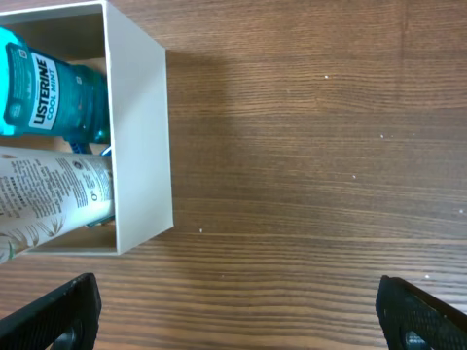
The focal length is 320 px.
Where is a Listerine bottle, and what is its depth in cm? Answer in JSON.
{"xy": [14, 92], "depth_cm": 21.7}
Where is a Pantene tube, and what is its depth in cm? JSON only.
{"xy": [20, 194], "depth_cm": 17.4}
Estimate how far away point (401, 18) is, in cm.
28.6
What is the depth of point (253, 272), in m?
0.319
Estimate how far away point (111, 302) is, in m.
0.347
